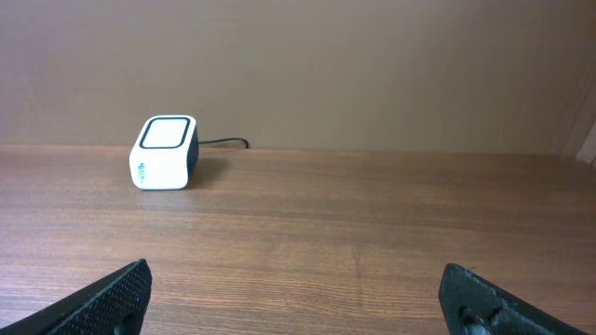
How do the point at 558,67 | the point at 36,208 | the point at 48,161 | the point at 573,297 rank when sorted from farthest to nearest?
1. the point at 48,161
2. the point at 558,67
3. the point at 36,208
4. the point at 573,297

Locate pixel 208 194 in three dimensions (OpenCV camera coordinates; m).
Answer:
(-0.137, 0.045, 0.477)

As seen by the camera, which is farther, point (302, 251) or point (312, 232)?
point (312, 232)

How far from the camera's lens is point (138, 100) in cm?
60.7

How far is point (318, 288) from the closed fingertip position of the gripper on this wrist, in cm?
23.8

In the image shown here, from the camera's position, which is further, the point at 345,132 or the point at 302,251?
the point at 345,132

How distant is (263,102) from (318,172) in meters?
0.180

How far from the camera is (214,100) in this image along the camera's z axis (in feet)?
1.966

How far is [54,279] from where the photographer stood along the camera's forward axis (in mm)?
320

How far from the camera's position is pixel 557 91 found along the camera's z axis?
56.0 cm

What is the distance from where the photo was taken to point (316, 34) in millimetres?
533

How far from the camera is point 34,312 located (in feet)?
0.934

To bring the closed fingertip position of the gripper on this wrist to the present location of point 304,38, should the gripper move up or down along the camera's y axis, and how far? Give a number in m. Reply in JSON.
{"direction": "up", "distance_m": 0.263}

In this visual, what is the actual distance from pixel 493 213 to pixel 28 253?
609mm

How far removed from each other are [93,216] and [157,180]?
0.099m

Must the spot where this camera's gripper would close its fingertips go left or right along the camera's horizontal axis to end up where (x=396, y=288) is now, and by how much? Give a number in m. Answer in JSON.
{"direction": "right", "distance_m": 0.105}

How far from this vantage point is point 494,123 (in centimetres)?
59.3

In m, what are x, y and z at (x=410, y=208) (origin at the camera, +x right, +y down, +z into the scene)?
(0.169, 0.063, 0.444)

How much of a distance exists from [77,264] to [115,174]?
231mm

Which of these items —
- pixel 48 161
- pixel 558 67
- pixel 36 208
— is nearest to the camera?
pixel 36 208

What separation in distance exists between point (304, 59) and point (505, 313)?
539 millimetres

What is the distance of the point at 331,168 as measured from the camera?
0.558m

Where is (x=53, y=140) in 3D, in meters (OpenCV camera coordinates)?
(-0.531, -0.056, 0.657)

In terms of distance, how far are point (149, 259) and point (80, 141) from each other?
0.459 metres

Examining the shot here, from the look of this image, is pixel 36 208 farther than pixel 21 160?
No

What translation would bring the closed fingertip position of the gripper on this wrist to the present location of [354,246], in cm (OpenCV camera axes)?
(7.3, 6.4, 27.7)

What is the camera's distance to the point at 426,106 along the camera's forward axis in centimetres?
58.4
